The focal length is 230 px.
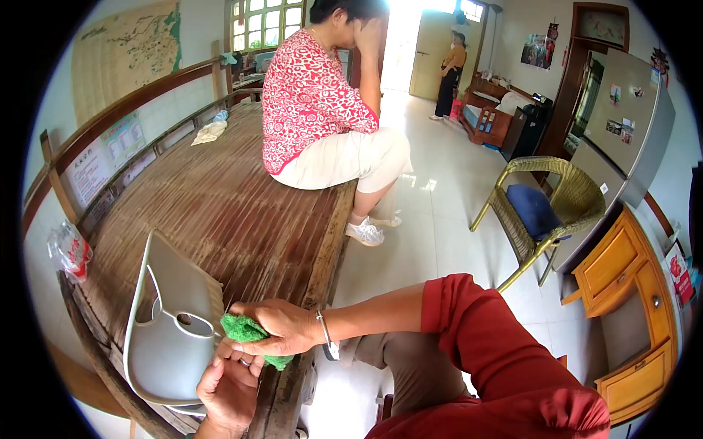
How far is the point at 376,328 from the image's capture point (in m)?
0.271

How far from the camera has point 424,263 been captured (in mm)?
1237

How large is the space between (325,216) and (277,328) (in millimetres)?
470

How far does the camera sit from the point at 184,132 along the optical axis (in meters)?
1.125

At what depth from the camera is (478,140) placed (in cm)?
291.4

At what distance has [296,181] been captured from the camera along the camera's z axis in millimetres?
703

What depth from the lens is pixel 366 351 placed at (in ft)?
1.392

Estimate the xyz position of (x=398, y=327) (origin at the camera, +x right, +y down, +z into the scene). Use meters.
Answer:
(0.045, 0.148, 0.277)

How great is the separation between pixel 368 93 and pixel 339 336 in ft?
1.828

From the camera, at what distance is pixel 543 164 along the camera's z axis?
1.073 meters

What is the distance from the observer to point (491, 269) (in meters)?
1.269

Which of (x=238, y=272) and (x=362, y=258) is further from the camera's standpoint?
(x=362, y=258)

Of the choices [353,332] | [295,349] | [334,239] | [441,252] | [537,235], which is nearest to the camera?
[295,349]

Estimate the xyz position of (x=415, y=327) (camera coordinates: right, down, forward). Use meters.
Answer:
(0.068, 0.151, 0.280)

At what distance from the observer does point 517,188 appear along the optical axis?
3.674 feet

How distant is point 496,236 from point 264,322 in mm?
1692

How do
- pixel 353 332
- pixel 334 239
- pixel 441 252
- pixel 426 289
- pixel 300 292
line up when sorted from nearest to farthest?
pixel 353 332, pixel 426 289, pixel 300 292, pixel 334 239, pixel 441 252

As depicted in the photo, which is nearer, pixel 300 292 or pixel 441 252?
pixel 300 292

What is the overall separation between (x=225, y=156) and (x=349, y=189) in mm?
665

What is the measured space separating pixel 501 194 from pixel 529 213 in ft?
0.787

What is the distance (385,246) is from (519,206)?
796 mm

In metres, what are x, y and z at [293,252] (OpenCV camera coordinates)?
(-0.193, 0.091, 0.571)

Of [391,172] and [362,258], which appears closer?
[391,172]
